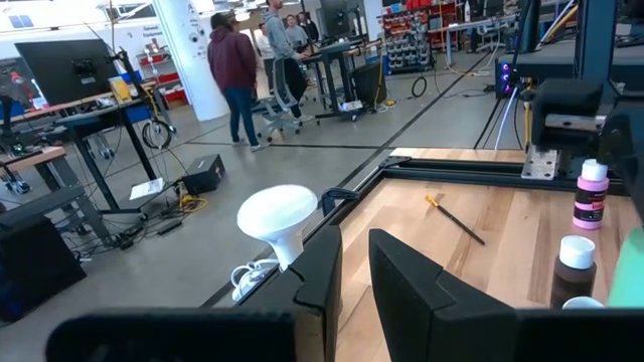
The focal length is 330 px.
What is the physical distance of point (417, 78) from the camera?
17.625ft

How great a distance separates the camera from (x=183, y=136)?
5126 mm

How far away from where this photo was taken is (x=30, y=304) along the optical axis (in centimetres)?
200.8

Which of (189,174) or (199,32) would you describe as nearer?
(189,174)

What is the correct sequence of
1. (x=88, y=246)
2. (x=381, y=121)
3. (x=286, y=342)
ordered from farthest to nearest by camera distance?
(x=381, y=121) → (x=88, y=246) → (x=286, y=342)

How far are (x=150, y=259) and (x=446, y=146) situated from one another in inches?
100.71

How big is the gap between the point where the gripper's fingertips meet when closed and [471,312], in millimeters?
55

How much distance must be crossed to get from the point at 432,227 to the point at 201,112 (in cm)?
555.9

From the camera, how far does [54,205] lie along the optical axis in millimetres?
2211

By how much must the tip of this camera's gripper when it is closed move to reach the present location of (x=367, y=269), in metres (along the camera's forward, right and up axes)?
(0.382, 0.054, -0.111)

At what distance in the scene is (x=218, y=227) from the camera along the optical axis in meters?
2.48

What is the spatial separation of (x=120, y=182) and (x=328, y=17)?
3.49 m

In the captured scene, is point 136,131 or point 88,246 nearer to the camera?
point 88,246

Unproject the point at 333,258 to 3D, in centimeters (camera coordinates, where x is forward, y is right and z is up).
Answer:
(8.1, 0.2, -1.9)

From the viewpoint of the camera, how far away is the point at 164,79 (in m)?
5.62

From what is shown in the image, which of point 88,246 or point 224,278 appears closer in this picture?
point 224,278

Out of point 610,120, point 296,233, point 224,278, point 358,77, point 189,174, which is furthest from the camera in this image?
point 358,77

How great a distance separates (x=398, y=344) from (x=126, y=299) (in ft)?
7.59

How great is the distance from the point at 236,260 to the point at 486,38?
5465 millimetres

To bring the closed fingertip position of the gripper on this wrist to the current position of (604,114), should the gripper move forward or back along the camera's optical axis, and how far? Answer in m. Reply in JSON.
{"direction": "forward", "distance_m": 0.135}

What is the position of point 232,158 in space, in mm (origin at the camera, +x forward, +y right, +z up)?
(3904, -1102, 308)

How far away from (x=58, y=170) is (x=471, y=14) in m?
5.76

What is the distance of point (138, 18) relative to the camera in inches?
206.03

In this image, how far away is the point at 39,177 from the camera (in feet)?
9.09

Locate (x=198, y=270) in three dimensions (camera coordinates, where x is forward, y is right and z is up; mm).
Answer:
(2051, -797, -550)

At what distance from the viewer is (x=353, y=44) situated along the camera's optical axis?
4.08 m

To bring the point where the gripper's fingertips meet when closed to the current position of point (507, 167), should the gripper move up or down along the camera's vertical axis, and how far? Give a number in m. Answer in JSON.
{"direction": "up", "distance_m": 0.052}
